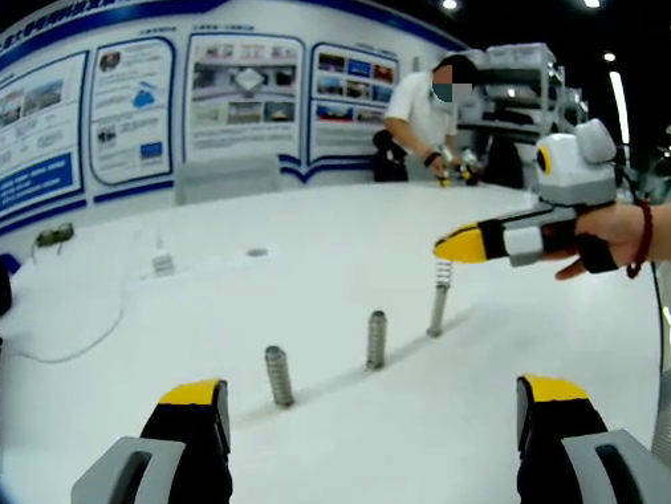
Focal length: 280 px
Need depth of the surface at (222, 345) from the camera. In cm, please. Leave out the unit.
26.6
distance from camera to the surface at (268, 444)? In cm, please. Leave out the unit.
16.4
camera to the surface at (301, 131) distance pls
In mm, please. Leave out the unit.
2194
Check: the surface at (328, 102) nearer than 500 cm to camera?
Yep
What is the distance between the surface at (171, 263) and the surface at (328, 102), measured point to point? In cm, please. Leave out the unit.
224.3
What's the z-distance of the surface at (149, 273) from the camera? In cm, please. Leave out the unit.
40.8
